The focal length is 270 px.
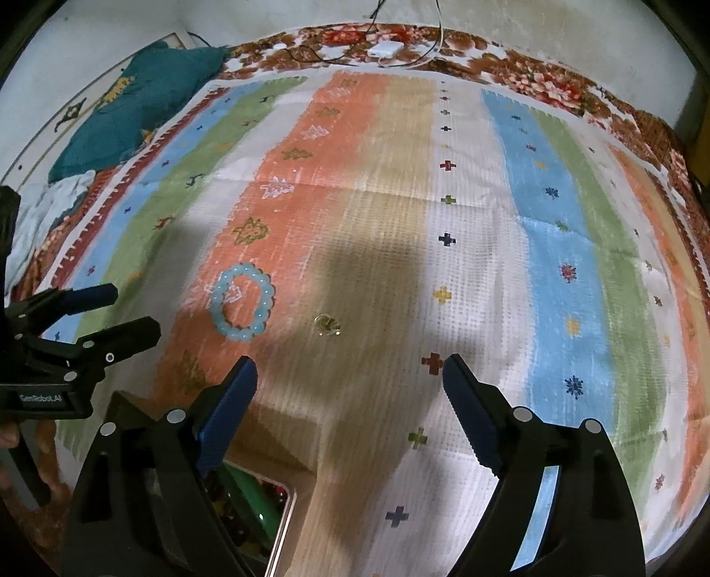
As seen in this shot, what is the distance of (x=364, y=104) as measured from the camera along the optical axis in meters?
0.388

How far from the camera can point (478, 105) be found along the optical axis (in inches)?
15.22

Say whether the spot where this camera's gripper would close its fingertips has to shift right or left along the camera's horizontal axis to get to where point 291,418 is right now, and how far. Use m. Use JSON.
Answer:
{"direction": "left", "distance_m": 0.047}

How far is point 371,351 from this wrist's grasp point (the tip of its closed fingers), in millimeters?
74

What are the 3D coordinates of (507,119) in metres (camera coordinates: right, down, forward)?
(0.279, -0.311, 0.365)

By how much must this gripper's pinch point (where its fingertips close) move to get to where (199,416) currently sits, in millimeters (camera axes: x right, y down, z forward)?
(-51, 4, -58)

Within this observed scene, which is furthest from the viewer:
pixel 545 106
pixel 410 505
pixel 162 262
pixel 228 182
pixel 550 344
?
pixel 545 106

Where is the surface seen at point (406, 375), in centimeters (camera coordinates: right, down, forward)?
(3.8, 6.2, 19.1)

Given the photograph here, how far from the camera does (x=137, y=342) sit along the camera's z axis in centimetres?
11.2

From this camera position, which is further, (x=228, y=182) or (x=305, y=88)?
(x=305, y=88)

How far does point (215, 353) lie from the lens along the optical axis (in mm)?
205

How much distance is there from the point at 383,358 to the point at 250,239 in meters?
0.174

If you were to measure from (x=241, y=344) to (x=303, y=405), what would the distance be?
0.072 metres

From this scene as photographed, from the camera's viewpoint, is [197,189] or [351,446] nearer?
[351,446]

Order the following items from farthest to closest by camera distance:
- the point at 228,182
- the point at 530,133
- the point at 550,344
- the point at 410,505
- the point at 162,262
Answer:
the point at 530,133
the point at 228,182
the point at 162,262
the point at 550,344
the point at 410,505

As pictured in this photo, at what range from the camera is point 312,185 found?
0.955 feet

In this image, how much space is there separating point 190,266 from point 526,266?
33.5 cm

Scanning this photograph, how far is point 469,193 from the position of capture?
0.271m

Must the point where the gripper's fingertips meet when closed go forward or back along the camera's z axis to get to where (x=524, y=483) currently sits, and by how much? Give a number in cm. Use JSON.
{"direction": "back", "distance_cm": 8.4}

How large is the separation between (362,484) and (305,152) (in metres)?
0.368

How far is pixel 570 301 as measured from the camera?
20.7 centimetres

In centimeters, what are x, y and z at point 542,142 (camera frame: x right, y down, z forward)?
(32.3, -25.5, 33.4)

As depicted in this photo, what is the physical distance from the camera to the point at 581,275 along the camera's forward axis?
21.7 cm

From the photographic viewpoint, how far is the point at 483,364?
18.7 cm

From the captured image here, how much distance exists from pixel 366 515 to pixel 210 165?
0.448 m

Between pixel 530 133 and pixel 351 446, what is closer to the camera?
pixel 351 446

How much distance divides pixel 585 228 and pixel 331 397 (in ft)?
1.143
